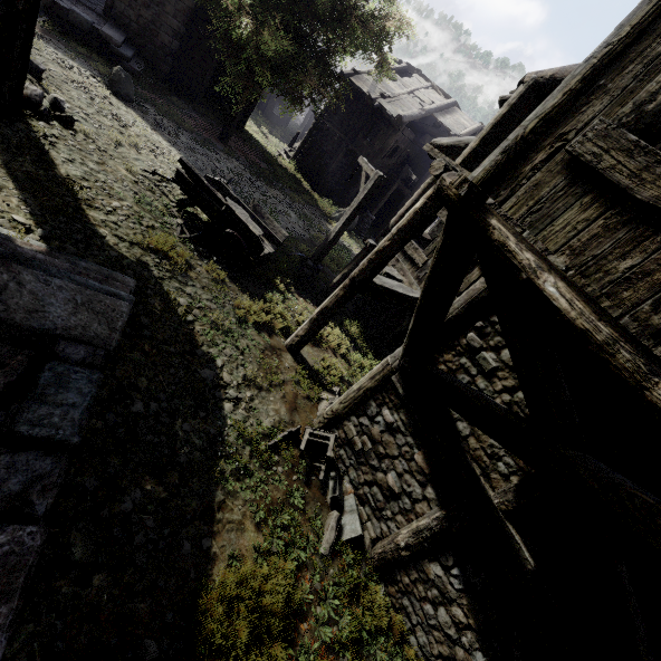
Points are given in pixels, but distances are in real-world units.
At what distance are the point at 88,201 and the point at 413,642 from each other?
10106 millimetres

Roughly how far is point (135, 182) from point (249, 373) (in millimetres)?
6582

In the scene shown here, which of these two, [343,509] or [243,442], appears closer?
[243,442]

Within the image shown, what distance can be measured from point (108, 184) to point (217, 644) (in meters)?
9.38

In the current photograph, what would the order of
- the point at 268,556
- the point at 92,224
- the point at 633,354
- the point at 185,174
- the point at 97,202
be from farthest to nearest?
the point at 185,174
the point at 97,202
the point at 92,224
the point at 268,556
the point at 633,354

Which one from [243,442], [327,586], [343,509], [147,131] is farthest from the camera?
[147,131]

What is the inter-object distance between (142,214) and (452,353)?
25.5 ft

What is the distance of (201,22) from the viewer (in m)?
18.8

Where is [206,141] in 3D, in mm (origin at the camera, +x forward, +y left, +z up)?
(16179, 5717, 8694)

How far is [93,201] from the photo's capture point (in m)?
7.77

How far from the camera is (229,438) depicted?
19.2 feet

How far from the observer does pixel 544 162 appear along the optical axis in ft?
10.4

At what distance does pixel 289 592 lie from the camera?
478 cm

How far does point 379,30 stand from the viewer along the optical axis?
15.5m

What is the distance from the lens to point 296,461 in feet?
21.4

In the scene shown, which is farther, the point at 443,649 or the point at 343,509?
the point at 343,509

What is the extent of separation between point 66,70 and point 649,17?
16356 mm

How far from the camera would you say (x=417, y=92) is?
902 inches

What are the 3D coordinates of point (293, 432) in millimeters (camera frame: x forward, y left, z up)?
(6789, 706, -1916)

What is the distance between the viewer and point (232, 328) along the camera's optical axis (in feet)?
25.9

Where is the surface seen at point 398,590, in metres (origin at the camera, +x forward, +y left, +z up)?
(5.78, -1.07, -4.11)

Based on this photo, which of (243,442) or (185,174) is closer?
(243,442)

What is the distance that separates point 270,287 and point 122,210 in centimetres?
417
